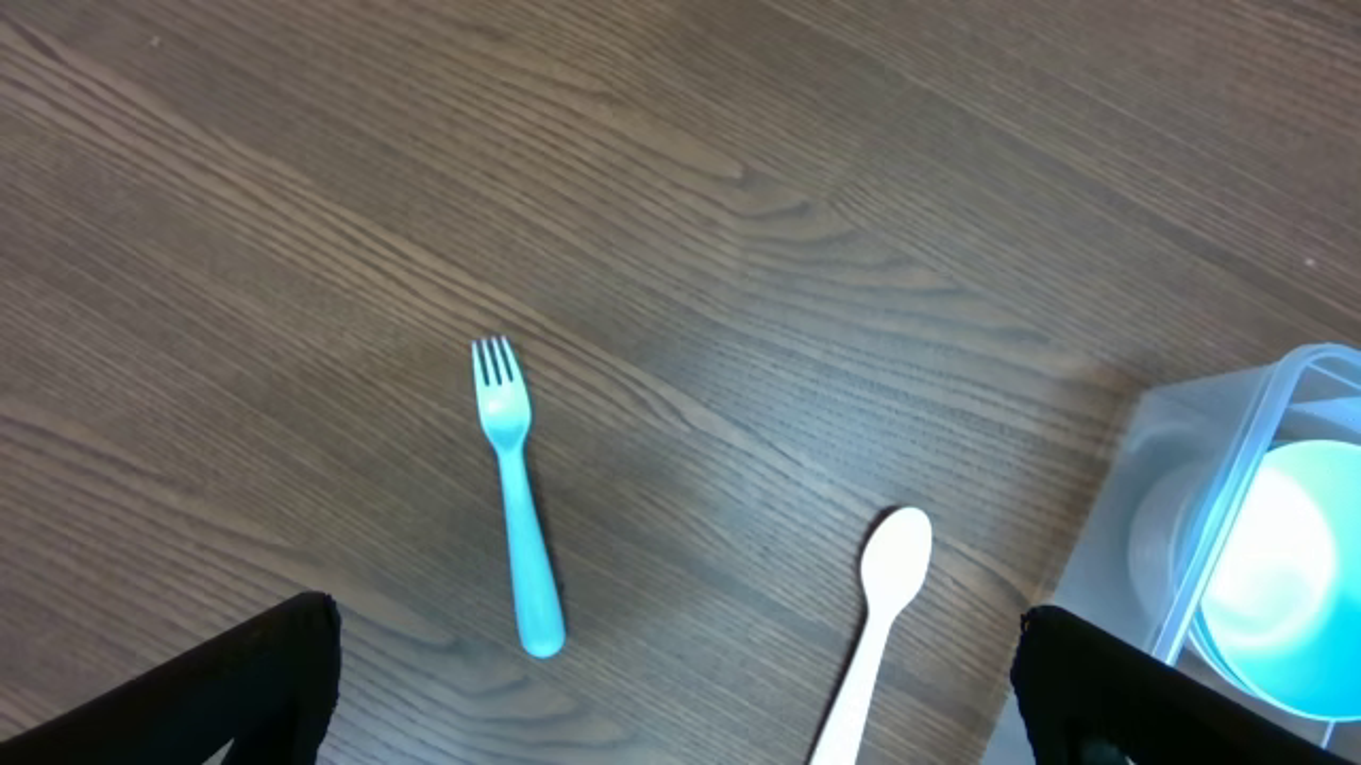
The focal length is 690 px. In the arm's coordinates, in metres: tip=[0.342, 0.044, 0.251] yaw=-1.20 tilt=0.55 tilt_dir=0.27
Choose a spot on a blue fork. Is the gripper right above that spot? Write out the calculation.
Blue fork: at (498, 381)
Going straight down, the gripper lands at: (647, 497)
Offset right in the image ≈ -0.075 m
Offset up in the image ≈ 0.057 m
Image right, in the arm's axes = (cos(yaw), sin(yaw)) = (cos(-1.20), sin(-1.20)) = (0.362, -0.932)
Image up, in the arm's axes = (-sin(yaw), cos(yaw)) = (0.932, 0.362)
Move = offset right × image right + offset up × image up = -0.075 × (0.362, -0.932) + 0.057 × (0.932, 0.362) = (0.026, 0.091) m
New position = tip + move = (0.342, 0.044) + (0.026, 0.091) = (0.368, 0.135) m
Length of the move = √(0.026² + 0.091²) = 0.095 m
Lined up (within 0.02 m)? 0.095 ≥ 0.02, so no
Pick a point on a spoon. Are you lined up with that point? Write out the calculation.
Spoon: at (896, 559)
Going straight down, the gripper lands at: (647, 497)
Offset right in the image ≈ 0.125 m
Offset up in the image ≈ -0.029 m
Image right, in the arm's axes = (cos(yaw), sin(yaw)) = (cos(-1.20), sin(-1.20)) = (0.362, -0.932)
Image up, in the arm's axes = (-sin(yaw), cos(yaw)) = (0.932, 0.362)
Move = offset right × image right + offset up × image up = 0.125 × (0.362, -0.932) + (-0.029) × (0.932, 0.362) = (0.018, -0.127) m
New position = tip + move = (0.342, 0.044) + (0.018, -0.127) = (0.360, -0.083) m
Length of the move = √(0.018² + (-0.127)²) = 0.128 m
Lined up (within 0.02 m)? 0.128 ≥ 0.02, so no
